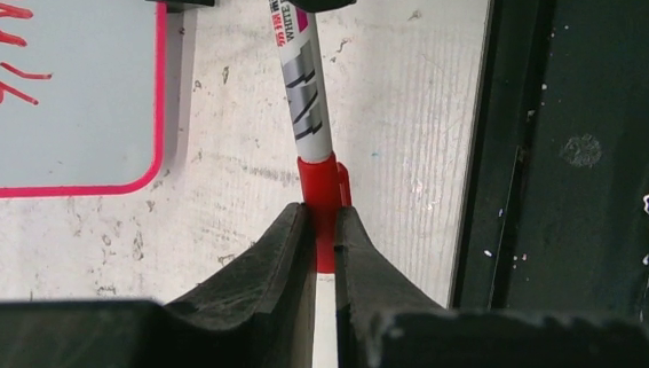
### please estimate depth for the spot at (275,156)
About 30.5 cm

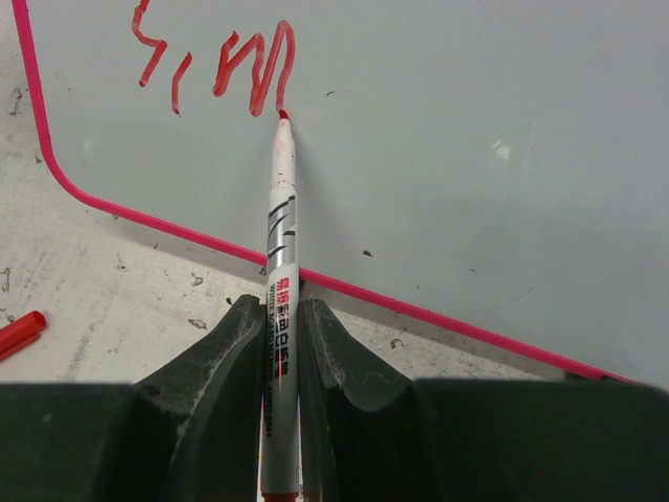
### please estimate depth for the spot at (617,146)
About 14.8 cm

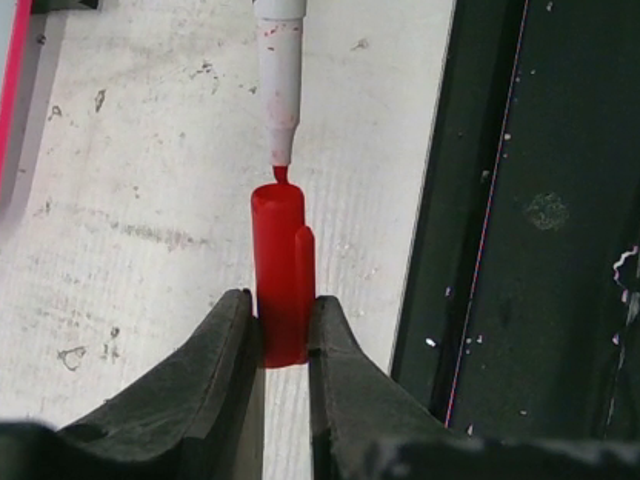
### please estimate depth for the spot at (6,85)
About 29.3 cm

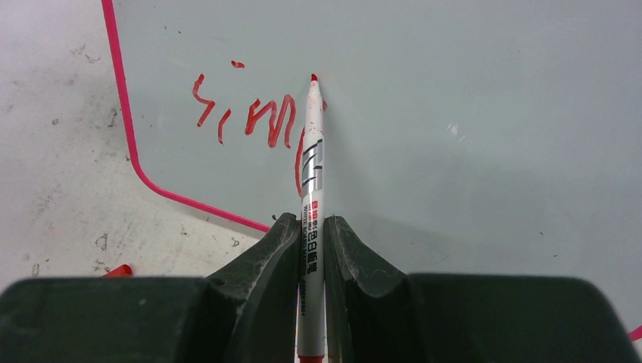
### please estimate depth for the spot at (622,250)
About 16.7 cm

